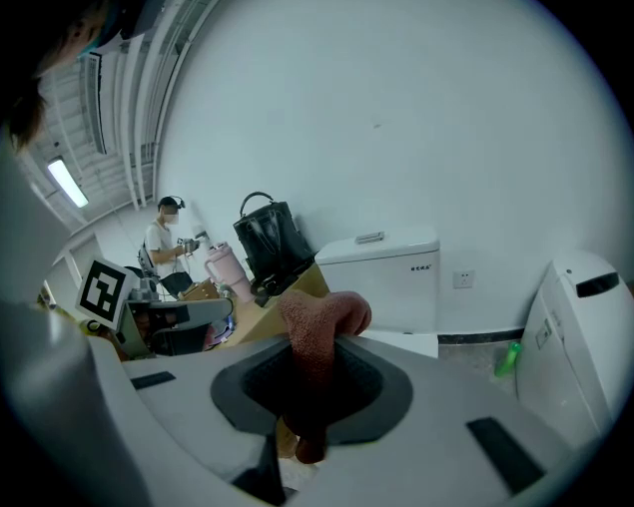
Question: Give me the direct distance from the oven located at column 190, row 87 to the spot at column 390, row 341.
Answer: I don't see an oven.

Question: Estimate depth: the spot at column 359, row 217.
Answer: 562 millimeters

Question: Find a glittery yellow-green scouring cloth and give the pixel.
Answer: I'd need a view that shows the glittery yellow-green scouring cloth, and this one doesn't.

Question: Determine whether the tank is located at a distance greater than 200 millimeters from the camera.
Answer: yes

